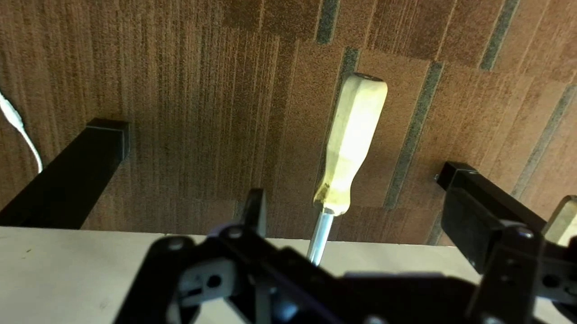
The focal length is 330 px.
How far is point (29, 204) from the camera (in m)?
0.637
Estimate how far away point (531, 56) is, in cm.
121.3
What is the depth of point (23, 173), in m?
1.047
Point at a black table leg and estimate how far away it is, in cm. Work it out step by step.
Position in the image: (68, 180)
Edges: (51, 162), (95, 204)
Apparent size = √((95 - 51)² + (204 - 162)²) = 61 px
Actual size ≈ 14.3 cm
Distance = focal length · actual size / apparent size = 330 · 14.3 / 61 = 77.4 cm
